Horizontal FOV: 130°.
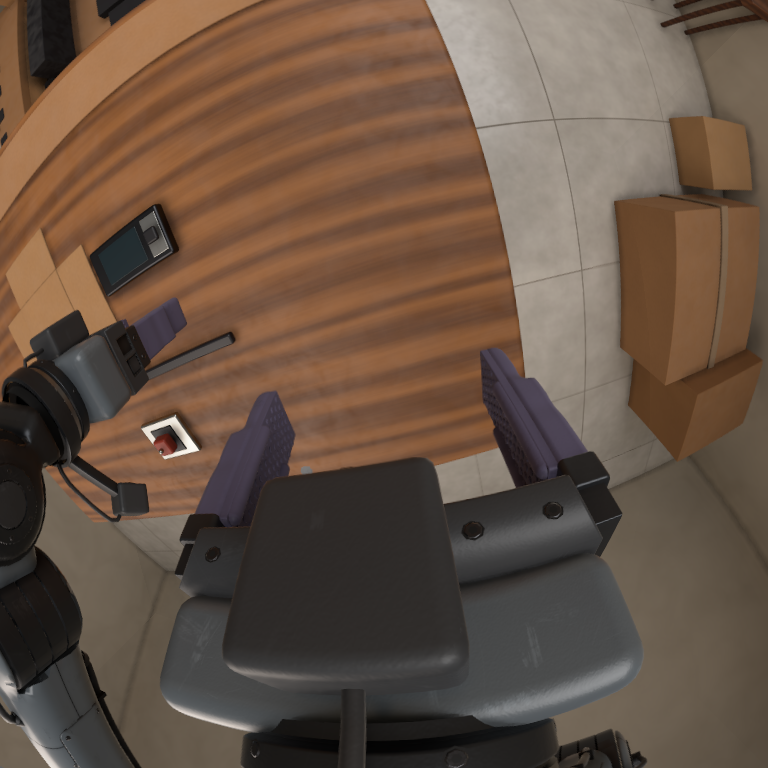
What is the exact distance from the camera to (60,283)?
1.260 ft

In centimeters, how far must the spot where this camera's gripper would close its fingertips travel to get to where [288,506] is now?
10.9

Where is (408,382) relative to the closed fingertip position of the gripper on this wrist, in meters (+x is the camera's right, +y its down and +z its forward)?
(0.039, -0.008, 0.361)

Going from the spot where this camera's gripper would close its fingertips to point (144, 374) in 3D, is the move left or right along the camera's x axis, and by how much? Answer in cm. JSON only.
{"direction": "left", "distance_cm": 16.6}

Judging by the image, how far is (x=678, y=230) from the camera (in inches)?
29.09

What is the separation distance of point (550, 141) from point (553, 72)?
304mm

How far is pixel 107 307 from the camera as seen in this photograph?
16.54 inches

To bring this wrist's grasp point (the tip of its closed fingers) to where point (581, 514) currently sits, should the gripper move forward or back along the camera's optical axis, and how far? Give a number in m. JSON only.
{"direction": "back", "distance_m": 0.099}

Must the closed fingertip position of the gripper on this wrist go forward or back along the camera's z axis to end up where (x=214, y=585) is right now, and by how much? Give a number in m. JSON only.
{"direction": "back", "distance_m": 0.098}

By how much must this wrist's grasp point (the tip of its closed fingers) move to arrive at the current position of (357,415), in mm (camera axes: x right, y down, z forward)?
(-42, 46, 390)

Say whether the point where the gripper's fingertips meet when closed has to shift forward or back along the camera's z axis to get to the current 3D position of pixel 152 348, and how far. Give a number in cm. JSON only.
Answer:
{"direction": "forward", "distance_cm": 5.3}

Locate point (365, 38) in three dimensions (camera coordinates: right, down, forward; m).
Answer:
(-0.023, -0.425, 0.261)

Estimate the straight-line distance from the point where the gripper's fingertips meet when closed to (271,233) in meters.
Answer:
0.343

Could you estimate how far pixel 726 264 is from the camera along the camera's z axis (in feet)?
2.520

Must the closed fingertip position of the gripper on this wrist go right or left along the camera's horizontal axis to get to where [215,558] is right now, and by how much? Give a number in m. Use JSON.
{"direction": "left", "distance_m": 0.039}

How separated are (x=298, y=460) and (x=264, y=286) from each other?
0.320 metres

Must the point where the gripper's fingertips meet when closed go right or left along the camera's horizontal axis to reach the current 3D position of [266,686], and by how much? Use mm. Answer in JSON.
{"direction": "left", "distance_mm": 19}

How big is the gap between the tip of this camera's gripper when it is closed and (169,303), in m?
0.213

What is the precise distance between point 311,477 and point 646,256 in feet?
4.729

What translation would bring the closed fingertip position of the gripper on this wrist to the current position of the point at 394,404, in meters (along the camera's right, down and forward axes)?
(0.018, 0.027, 0.381)
